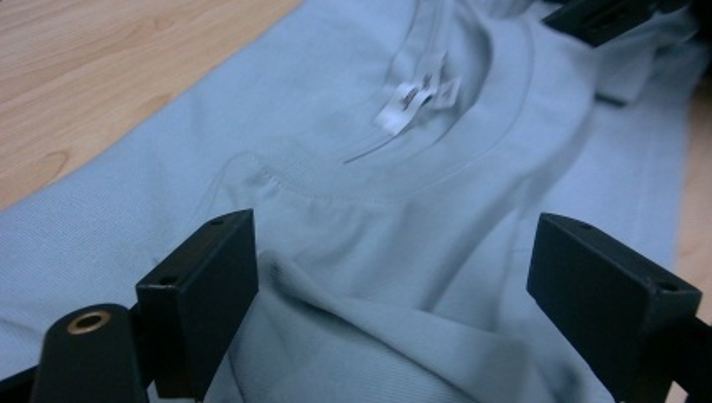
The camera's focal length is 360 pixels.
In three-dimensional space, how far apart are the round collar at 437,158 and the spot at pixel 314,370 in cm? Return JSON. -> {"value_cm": 8.8}
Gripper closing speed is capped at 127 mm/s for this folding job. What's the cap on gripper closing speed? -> It's capped at 127 mm/s.
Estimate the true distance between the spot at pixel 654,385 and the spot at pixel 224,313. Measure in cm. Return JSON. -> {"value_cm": 8.3}
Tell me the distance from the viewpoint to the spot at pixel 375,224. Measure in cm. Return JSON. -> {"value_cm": 11.3}
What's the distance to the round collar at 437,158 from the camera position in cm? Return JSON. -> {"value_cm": 13.9}
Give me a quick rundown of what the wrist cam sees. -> A light blue-grey garment is lying loosely on a pale wooden surface, with its neckline and white tags showing. Two black gripper jaws come in from the left and right at the bottom of the frame. Another dark object is partly visible at the top right.
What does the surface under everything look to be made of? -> It looks like light wood or a wood-grain laminate.
